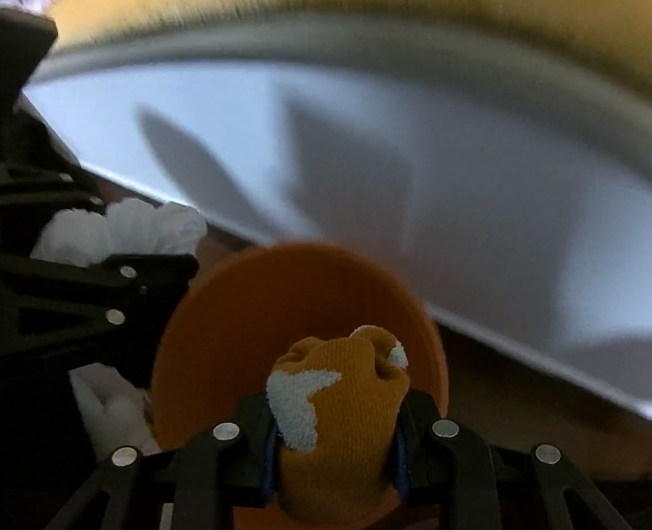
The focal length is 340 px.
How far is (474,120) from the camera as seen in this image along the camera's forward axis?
0.16m

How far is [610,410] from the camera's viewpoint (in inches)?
14.41

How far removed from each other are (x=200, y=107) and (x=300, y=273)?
183mm

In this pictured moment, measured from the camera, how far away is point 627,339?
22.7 centimetres

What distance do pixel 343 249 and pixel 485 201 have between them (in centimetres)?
11.9

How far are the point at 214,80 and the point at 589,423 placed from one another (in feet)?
2.14

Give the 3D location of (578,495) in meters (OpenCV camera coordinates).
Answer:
(0.053, 0.048, 0.045)

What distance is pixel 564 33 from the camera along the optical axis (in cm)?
7.6

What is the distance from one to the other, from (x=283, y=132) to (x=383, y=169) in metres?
0.09

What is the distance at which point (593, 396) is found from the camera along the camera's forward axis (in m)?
0.38

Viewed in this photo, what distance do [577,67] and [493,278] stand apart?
9.03 inches

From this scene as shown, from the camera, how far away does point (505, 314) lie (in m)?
0.33

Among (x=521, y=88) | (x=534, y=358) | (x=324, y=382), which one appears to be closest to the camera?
(x=324, y=382)

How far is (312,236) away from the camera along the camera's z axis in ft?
1.38

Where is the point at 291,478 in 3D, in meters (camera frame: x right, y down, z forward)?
(-0.009, 0.051, 0.070)

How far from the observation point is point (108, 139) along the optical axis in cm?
47.4

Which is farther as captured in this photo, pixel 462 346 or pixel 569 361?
pixel 462 346

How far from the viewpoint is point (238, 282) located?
0.950ft

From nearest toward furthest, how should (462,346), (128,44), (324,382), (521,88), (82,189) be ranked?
1. (324,382)
2. (521,88)
3. (82,189)
4. (128,44)
5. (462,346)

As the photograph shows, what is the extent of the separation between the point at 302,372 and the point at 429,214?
0.21m

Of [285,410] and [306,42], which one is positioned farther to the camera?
[306,42]

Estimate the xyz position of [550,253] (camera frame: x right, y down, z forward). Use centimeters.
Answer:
(16.5, -1.0, 21.3)

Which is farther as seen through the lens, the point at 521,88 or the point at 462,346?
the point at 462,346
